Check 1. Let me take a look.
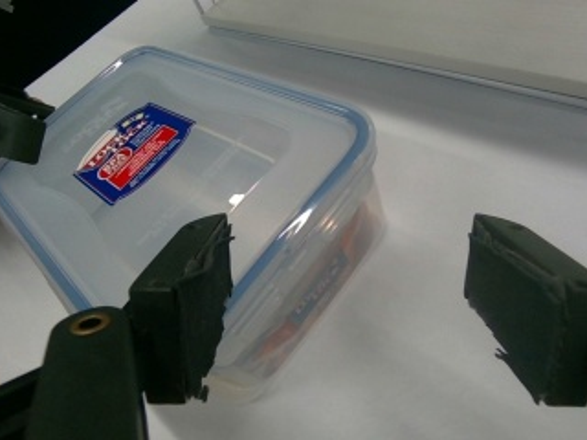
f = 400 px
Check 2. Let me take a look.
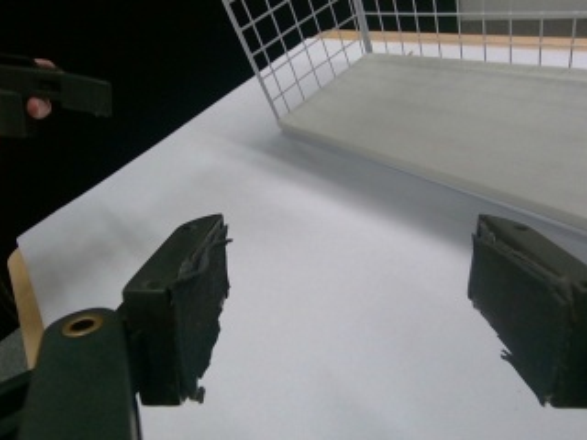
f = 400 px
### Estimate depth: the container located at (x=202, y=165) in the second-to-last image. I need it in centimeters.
Roughly 16.3 cm

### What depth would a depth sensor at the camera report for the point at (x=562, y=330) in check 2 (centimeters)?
Roughly 6.4 cm

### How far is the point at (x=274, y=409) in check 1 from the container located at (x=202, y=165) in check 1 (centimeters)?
Roughly 10.7 cm

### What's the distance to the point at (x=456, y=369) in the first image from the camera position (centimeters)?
Roughly 15.4 cm

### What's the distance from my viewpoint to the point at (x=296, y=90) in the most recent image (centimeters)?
Roughly 49.6 cm

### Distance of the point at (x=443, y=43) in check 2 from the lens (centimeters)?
Roughly 45.3 cm

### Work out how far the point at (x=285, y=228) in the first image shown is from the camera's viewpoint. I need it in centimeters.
Roughly 13.5 cm

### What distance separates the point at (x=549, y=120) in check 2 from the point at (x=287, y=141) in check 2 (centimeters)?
Roughly 24.3 cm

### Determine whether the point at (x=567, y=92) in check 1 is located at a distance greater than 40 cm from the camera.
No

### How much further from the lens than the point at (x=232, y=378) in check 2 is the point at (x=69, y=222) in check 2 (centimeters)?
Roughly 22.5 cm

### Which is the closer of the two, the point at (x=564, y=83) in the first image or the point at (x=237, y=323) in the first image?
The point at (x=237, y=323) in the first image

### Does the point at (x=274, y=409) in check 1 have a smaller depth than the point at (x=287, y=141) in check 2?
Yes

